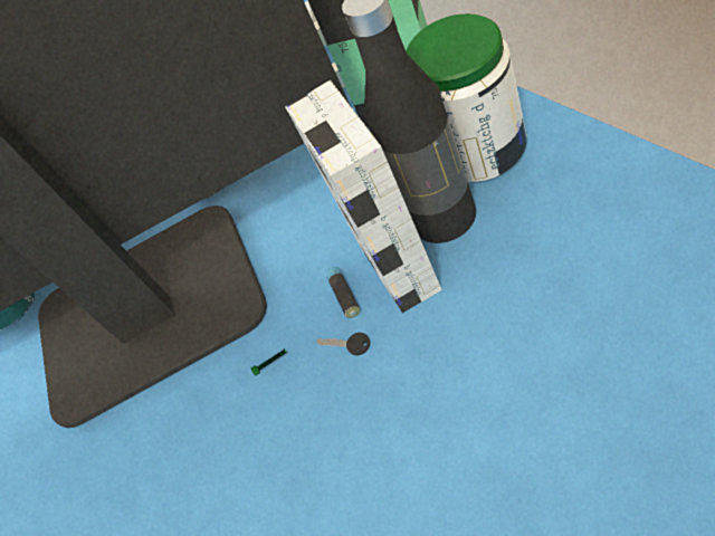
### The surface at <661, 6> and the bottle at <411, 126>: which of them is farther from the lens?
The surface at <661, 6>

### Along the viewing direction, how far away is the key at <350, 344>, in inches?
24.5 inches

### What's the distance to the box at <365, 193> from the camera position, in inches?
20.3 inches

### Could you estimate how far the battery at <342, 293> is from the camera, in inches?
25.2 inches

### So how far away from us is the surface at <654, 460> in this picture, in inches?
19.5 inches

